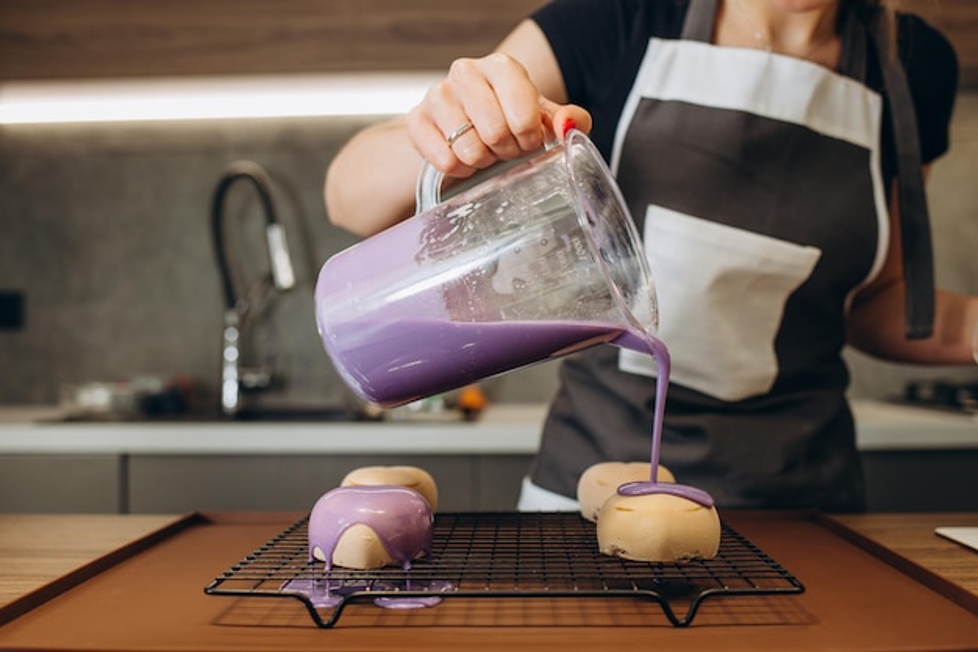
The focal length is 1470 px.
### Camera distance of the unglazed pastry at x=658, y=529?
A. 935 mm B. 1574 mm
A

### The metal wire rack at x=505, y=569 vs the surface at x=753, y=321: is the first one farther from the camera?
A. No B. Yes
A

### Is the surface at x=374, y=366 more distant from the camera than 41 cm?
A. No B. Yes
B

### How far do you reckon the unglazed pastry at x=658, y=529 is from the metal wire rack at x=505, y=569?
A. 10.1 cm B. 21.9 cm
A

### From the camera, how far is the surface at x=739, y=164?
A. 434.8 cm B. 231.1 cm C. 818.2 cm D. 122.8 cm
D

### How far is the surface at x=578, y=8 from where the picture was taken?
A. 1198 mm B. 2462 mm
A

